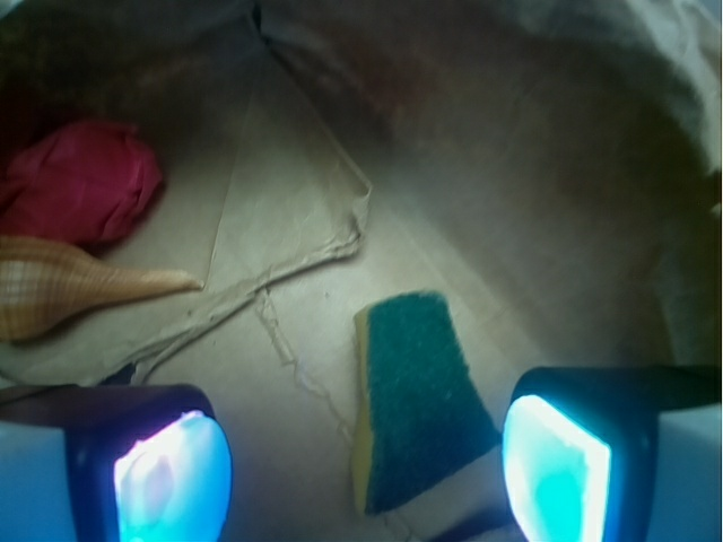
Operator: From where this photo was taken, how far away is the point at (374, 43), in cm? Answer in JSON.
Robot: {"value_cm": 11.7}
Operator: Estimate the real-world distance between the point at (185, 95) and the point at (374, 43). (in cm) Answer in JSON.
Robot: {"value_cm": 7.9}
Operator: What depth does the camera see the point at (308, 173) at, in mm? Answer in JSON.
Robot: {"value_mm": 139}
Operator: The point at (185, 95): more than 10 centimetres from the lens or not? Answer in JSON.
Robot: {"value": true}
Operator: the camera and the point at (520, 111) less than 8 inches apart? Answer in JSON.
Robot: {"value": true}
